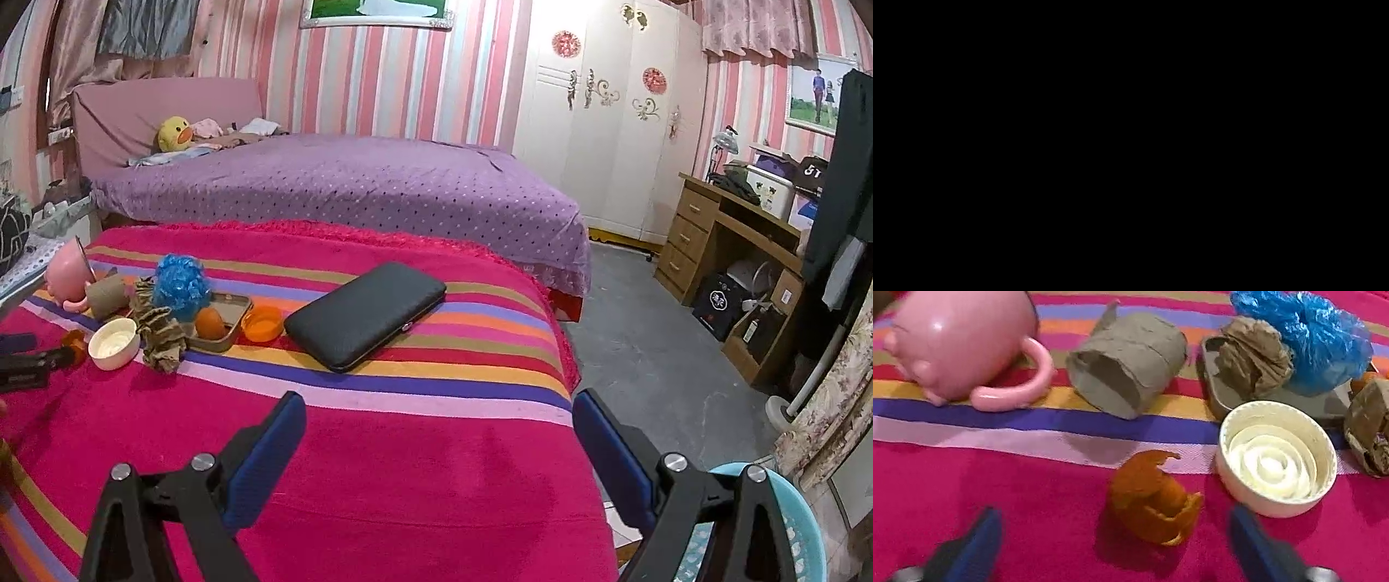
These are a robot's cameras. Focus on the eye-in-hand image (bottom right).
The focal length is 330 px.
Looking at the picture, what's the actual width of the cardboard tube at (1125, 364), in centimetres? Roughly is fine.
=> 6 cm
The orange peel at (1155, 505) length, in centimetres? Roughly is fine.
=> 4 cm
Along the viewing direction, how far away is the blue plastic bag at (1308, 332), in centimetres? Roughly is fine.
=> 16 cm
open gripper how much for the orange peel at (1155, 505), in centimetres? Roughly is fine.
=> 3 cm
